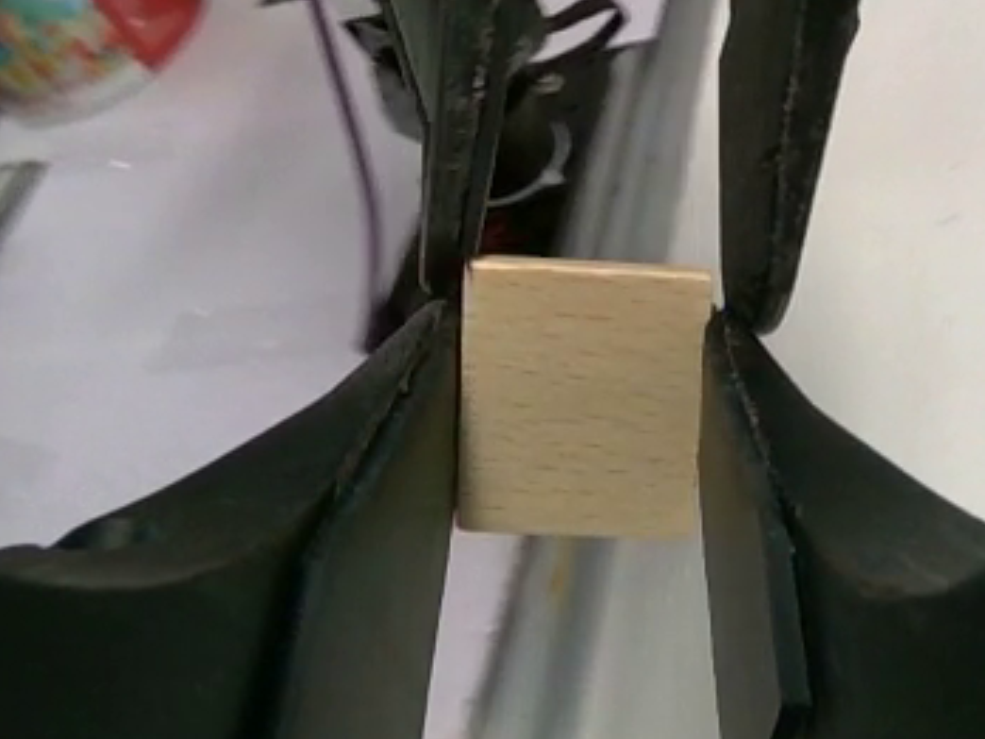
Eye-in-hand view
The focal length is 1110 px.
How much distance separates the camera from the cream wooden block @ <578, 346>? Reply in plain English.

Looks like 134 mm.

